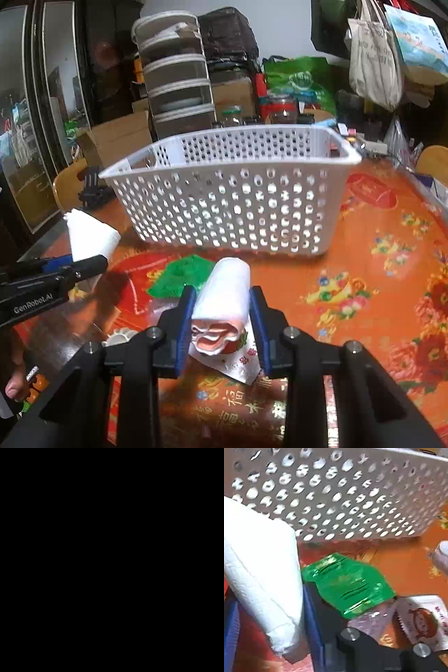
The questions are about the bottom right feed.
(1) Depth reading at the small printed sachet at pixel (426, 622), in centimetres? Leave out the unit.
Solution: 22.4
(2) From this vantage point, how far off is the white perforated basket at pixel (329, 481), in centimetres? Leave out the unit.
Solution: 19.2
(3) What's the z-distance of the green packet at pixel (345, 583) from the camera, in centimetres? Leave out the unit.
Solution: 22.3
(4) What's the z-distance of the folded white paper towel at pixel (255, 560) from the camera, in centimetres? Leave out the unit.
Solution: 9.0
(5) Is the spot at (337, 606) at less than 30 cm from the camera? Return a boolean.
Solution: True
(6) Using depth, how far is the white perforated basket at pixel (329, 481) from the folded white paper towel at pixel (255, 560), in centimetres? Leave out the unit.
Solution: 12.4
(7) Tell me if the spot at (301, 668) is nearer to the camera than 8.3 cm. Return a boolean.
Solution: False
